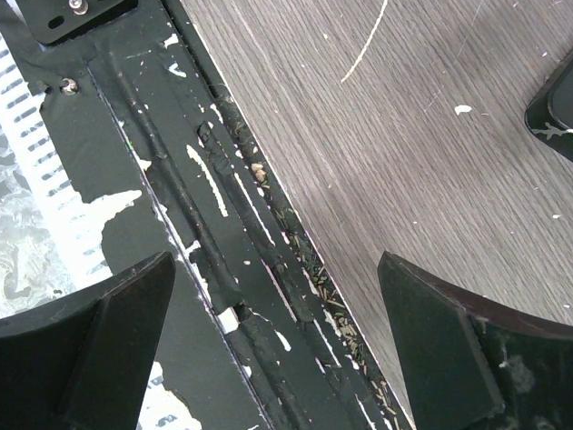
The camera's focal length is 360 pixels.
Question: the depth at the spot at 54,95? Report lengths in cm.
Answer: About 22.2 cm.

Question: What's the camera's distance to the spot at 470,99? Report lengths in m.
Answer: Around 0.210 m.

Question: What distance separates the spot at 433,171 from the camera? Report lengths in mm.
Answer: The camera is 208 mm from the spot at 433,171.

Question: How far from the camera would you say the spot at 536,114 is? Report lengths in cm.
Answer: It's 19.8 cm away.

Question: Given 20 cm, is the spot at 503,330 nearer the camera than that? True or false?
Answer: True.

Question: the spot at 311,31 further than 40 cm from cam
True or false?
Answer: False.

